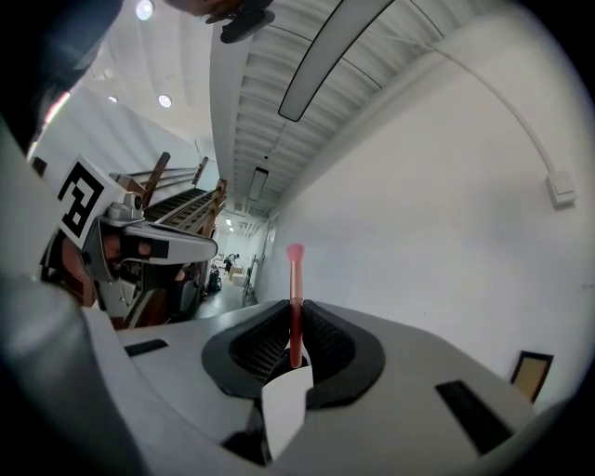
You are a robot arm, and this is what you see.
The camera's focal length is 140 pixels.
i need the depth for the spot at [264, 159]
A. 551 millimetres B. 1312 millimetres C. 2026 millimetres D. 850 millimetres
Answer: C
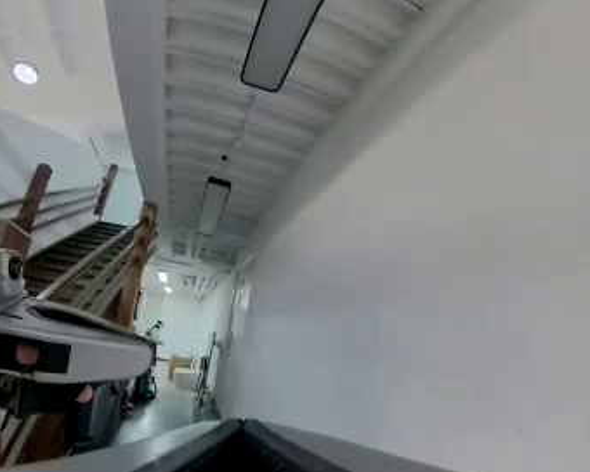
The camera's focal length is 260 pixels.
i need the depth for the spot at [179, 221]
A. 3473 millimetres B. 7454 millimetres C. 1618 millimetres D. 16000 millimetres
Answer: A
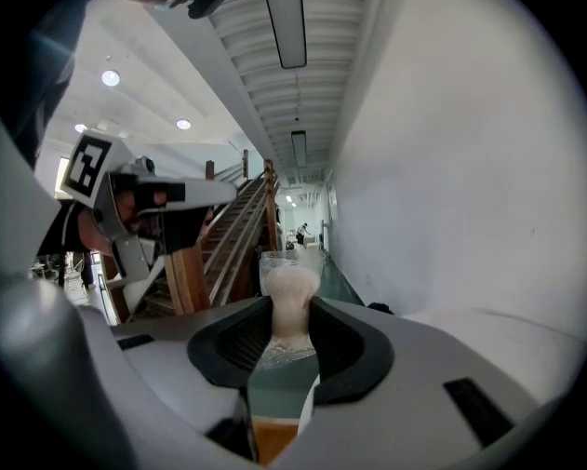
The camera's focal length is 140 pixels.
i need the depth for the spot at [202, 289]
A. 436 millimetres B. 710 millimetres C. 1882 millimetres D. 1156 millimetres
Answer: B
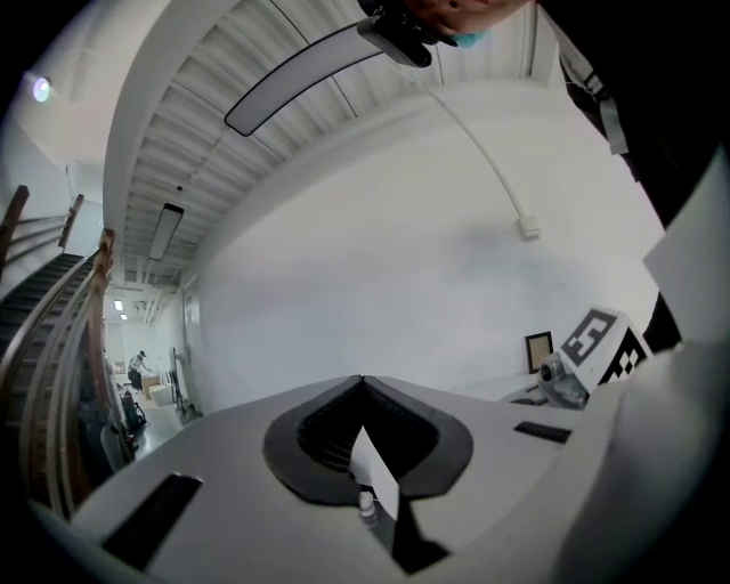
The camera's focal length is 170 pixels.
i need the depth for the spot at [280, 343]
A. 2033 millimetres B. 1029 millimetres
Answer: B
